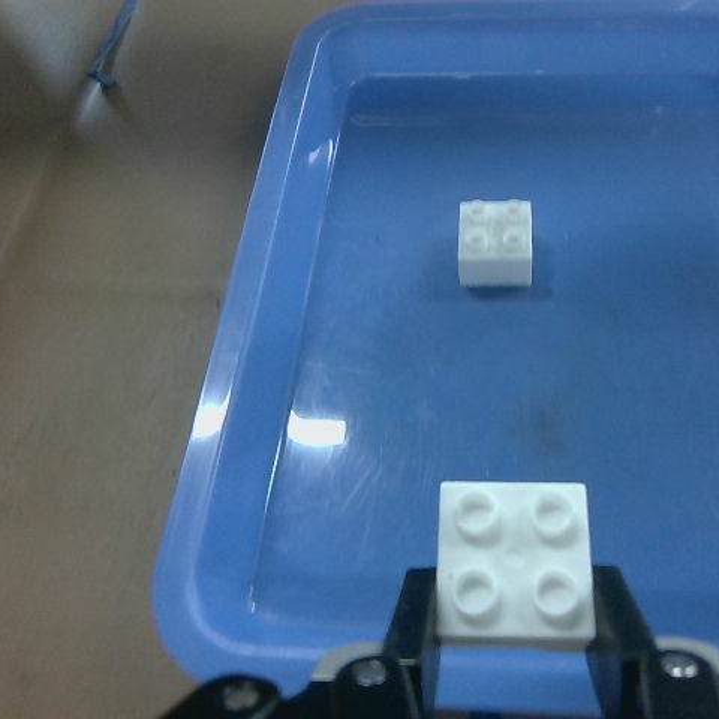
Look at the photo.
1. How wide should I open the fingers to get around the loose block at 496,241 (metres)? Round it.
0.03 metres
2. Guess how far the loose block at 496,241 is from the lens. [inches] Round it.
12 inches
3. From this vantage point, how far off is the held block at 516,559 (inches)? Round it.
6 inches
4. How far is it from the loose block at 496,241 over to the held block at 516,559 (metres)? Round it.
0.18 metres
